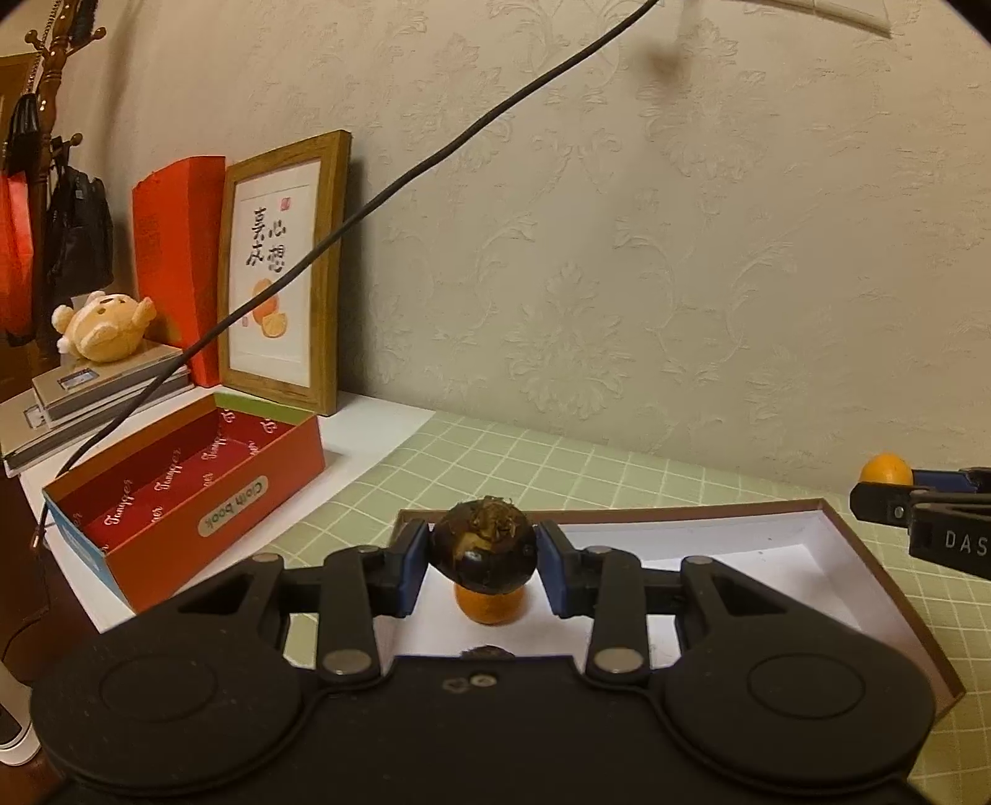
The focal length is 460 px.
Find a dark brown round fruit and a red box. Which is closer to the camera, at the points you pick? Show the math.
Dark brown round fruit: pixel (483, 543), depth: about 14.0 cm
Red box: pixel (153, 496), depth: about 37.1 cm
Depths: 14.0 < 37.1
Answer: dark brown round fruit
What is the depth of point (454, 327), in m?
0.527
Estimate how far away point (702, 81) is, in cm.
30.9
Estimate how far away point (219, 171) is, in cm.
54.7
